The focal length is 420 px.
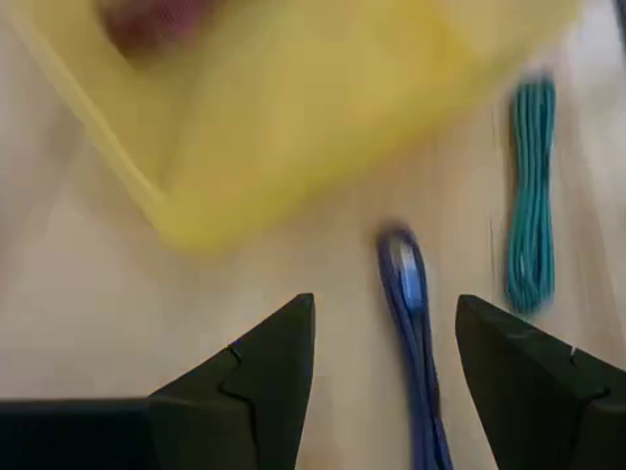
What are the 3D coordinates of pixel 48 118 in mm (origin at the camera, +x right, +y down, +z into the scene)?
(-112, -50, 189)

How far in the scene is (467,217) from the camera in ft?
0.75

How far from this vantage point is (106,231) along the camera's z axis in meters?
0.18

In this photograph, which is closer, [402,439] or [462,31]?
[402,439]

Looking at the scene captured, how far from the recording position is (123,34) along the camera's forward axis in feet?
0.68

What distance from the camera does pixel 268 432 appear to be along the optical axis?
2.62 inches

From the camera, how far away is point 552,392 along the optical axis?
62mm

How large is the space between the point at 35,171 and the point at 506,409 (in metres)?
0.19

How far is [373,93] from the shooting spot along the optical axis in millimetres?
245

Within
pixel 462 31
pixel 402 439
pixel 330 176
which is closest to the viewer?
pixel 402 439

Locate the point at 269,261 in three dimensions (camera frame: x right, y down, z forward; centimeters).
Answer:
(-1.9, 1.2, 19.0)

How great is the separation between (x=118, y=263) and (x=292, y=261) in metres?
0.07

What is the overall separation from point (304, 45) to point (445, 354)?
7.31 inches

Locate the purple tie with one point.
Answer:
[414,353]

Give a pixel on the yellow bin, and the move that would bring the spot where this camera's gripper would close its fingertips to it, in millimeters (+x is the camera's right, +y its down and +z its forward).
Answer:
(307, 118), offset (-22, -82, 117)

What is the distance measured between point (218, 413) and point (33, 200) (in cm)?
16.4

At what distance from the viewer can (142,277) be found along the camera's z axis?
0.17m

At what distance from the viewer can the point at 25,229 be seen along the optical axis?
170 millimetres

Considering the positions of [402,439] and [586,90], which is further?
[586,90]
